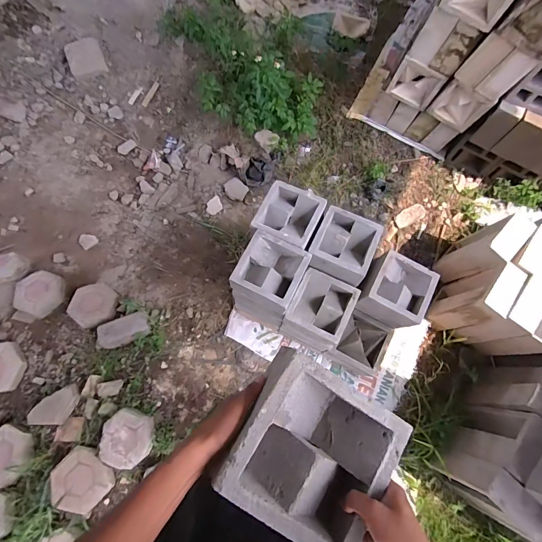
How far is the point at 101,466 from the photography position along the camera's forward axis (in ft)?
4.06

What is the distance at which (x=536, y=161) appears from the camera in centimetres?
146.5

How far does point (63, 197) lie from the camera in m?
1.77

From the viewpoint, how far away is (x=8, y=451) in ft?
4.18

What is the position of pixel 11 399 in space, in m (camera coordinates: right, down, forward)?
(-1.098, 0.543, 1.401)

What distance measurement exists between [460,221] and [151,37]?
6.738ft

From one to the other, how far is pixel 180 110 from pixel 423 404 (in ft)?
6.48

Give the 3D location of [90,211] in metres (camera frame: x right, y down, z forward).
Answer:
(-0.957, -0.316, 1.758)

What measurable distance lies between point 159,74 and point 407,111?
145.8 centimetres

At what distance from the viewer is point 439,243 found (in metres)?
1.64

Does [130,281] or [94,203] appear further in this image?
[94,203]

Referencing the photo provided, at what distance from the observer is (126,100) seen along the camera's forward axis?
2024 mm

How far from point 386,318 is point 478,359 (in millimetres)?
558

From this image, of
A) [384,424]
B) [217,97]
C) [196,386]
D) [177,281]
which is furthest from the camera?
[217,97]

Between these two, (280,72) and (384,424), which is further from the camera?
(280,72)

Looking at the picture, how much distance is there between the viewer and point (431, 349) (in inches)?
58.06

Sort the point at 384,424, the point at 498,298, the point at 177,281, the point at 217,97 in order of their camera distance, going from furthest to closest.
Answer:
the point at 217,97
the point at 177,281
the point at 498,298
the point at 384,424

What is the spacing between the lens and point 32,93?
200.3 cm

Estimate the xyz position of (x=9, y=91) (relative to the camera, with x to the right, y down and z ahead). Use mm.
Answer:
(-1629, -1122, 2064)

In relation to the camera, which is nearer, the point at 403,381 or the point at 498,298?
the point at 498,298

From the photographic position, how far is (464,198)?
1.66 meters

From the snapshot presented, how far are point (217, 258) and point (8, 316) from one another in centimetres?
96.2

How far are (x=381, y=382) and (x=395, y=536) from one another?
43.46 inches
